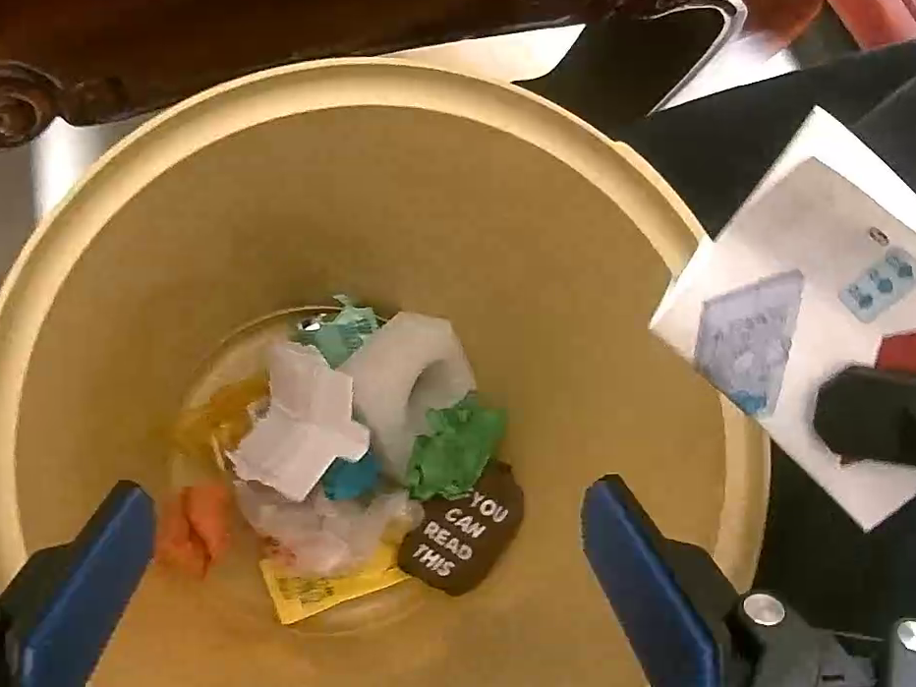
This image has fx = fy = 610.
If a zoomed-in crop is centered on the green wad at (451, 446) and I want it on the orange wad at (196, 525) instead, which way do I slide the crop, left or right? Answer: left
In a swap of the green wad at (451, 446) and the orange wad at (196, 525), is the orange wad at (196, 525)'s trip across the image toward the left or right? Answer: right
If the leaflet got shoved away from the yellow packet at (318, 589), would it move to the right from the camera's view? Answer: yes
Consider two statements: the yellow packet at (318, 589) is to the right of the leaflet, and the yellow packet at (318, 589) is to the left of the leaflet. Which statement holds, the first claim or the second claim? Answer: the second claim
If a cord tied at the lens exactly reached the orange wad at (196, 525), would it be too short for the leaflet? Answer: no
To slip past the bin at (73, 299) without contact, should the gripper travel along the left or right part of the frame? Answer: right
